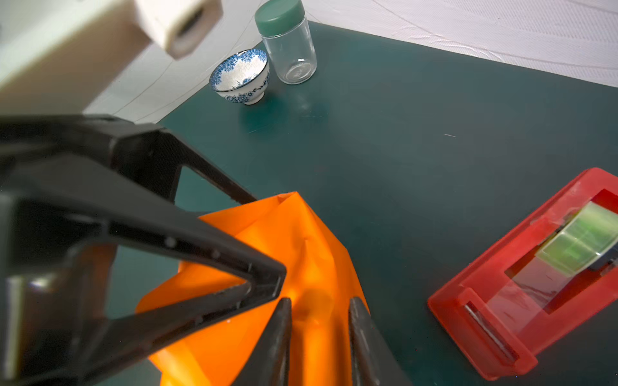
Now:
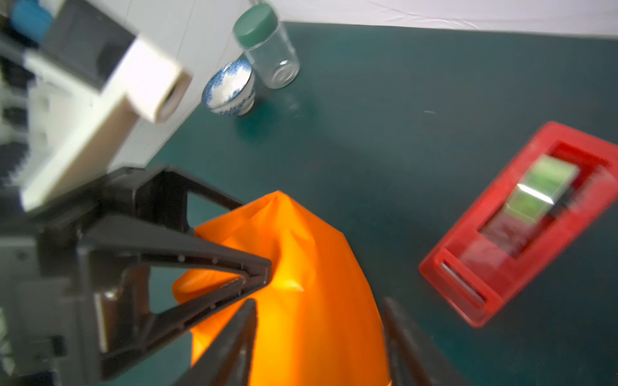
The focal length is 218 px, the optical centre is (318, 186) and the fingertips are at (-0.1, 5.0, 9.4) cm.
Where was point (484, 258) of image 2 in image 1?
[513, 305]
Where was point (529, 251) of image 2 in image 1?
[566, 306]
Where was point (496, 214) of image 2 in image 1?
[527, 258]
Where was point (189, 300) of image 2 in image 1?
[167, 304]
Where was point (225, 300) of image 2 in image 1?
[217, 313]
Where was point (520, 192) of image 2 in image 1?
[559, 238]
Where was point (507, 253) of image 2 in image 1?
[539, 304]
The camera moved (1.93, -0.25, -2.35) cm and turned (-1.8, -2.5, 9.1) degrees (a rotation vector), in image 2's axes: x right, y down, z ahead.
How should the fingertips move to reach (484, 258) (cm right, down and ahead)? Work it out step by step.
In image 1: (513, 305)
Lens distortion: small
With the camera's turn undone = (513, 305) rotated by (1.8, 2.5, -9.1) degrees = (544, 267)
Disparity in x = 544 - 484 = 60 px
Pixels from centre = 544 - 318 = 226 px
Depth = (focal length * move right - pixels from centre * move ahead) / disparity = (218 * 1.93 - 226 * (-2.35)) / 60 = (420.74 - (-531.1)) / 60 = 951.84 / 60 = 15.9 cm
Right of the camera ~ 12.2 cm
Down from the camera ~ 5.0 cm
Offset = (right, down, depth) - fingertips = (12.2, 5.0, 15.9) - (-0.1, 5.0, 9.4) = (12.3, 0.0, 6.5) cm
Between the fingers? no
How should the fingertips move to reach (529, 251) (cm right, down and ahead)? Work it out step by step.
In image 1: (566, 306)
Lens distortion: small
With the camera's turn undone = (566, 306) rotated by (1.8, 2.5, -9.1) degrees = (601, 261)
Disparity in x = 601 - 529 = 72 px
Pixels from centre = 601 - 318 = 283 px
Depth = (focal length * move right - pixels from centre * move ahead) / disparity = (218 * 1.93 - 283 * (-2.35)) / 72 = (420.74 - (-665.05)) / 72 = 1085.79 / 72 = 15.1 cm
Right of the camera ~ 14.7 cm
Down from the camera ~ 4.3 cm
Offset = (right, down, depth) - fingertips = (14.7, 4.3, 15.1) - (-0.1, 5.0, 9.4) = (14.8, -0.7, 5.7) cm
Between the fingers? no
